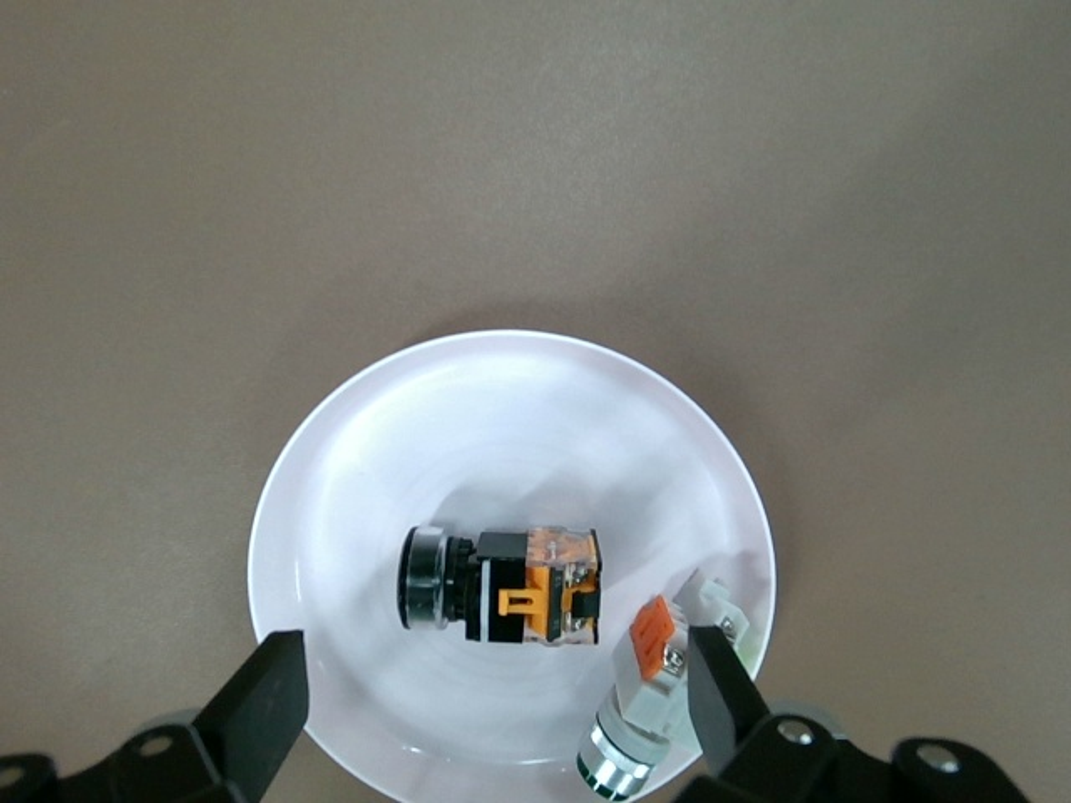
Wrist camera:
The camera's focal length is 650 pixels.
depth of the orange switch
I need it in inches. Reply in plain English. Somewhere near 8.2 in.
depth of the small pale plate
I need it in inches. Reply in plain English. Somewhere near 9.2 in.
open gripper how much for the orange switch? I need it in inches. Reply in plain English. I'd put it at 1.4 in.
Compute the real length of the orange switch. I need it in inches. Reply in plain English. It comes to about 2.6 in.
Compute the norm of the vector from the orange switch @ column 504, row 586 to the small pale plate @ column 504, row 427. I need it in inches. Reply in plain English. Estimated: 2.2 in.
